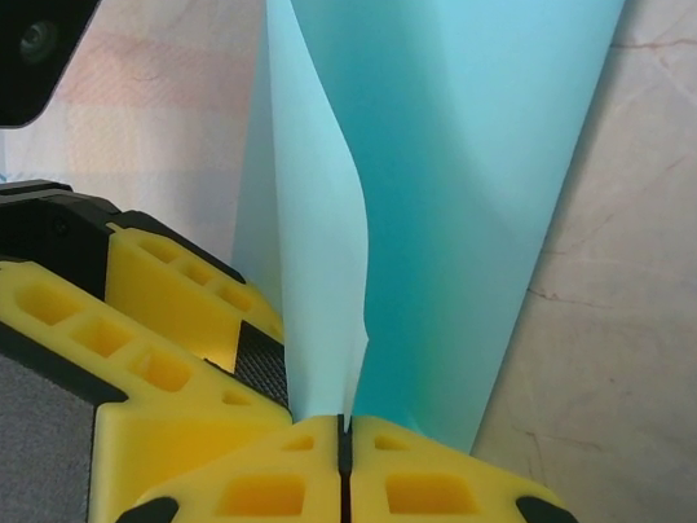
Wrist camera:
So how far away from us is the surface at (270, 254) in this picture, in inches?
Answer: roughly 5.5 inches
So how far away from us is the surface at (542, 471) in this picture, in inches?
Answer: roughly 3.3 inches
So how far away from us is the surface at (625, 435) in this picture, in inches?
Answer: roughly 2.9 inches
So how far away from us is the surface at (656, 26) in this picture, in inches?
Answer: roughly 2.5 inches
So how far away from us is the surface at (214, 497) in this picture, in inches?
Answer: roughly 2.5 inches
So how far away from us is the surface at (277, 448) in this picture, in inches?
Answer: roughly 3.0 inches
